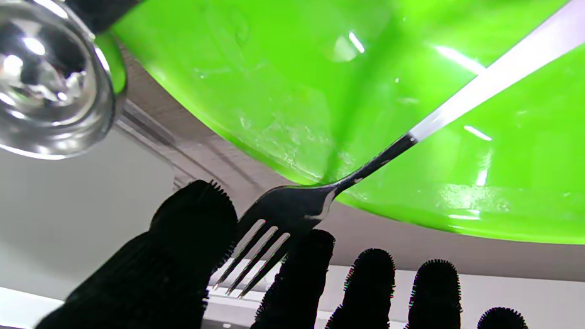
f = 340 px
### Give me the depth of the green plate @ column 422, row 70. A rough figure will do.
approx. 106 millimeters

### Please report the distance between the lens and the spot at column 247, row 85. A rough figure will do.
approx. 92 millimeters

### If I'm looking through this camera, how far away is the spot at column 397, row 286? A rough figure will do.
approx. 354 millimeters

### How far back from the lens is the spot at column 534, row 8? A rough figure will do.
approx. 90 millimeters

